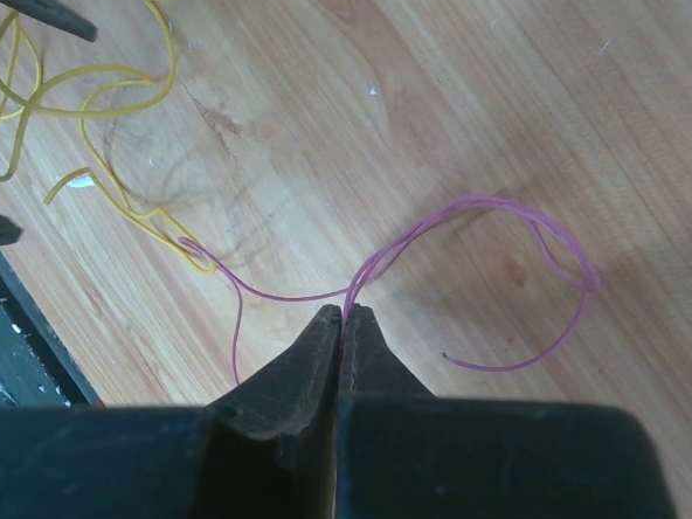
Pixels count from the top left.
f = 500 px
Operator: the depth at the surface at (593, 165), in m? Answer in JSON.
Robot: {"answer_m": 0.117}
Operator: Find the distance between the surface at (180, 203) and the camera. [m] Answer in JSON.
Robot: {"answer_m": 0.202}
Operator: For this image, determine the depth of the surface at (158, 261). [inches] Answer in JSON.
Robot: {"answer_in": 8.8}
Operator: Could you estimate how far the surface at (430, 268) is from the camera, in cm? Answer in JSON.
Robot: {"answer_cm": 15.1}
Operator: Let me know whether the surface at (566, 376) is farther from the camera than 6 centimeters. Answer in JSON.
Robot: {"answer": true}
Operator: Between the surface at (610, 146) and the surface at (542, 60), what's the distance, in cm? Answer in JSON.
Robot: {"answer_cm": 2.6}
